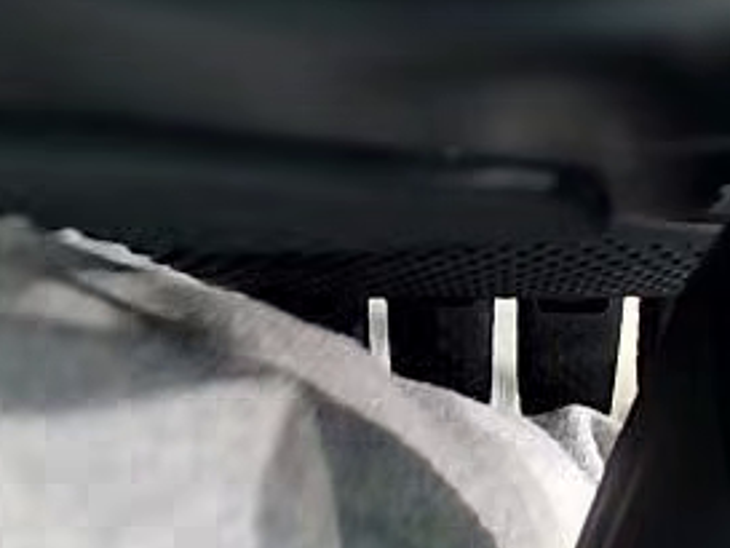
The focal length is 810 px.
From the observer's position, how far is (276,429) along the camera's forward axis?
8.2 centimetres

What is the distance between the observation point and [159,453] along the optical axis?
0.249 feet

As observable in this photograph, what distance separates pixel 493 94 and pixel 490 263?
0.114ft

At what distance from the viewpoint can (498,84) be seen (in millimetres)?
62

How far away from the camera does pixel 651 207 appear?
0.231ft

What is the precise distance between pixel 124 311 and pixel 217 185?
0.017 m

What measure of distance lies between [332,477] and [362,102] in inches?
1.51

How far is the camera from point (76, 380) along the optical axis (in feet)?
0.250

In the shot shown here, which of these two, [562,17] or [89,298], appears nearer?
[562,17]

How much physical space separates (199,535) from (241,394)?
0.015 m

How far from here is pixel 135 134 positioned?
0.232ft

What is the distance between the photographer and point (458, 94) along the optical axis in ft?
0.208

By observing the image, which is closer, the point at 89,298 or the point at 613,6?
the point at 613,6

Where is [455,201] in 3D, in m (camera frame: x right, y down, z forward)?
(0.008, -0.006, 0.072)

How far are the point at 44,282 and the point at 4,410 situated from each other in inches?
0.53

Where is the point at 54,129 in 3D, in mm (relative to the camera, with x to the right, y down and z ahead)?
(-24, -11, 71)

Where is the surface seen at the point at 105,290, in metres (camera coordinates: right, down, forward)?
(-0.024, 0.002, 0.083)

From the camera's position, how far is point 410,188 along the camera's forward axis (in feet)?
0.234

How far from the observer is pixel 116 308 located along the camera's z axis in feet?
0.272

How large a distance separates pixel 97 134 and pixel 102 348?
0.020m
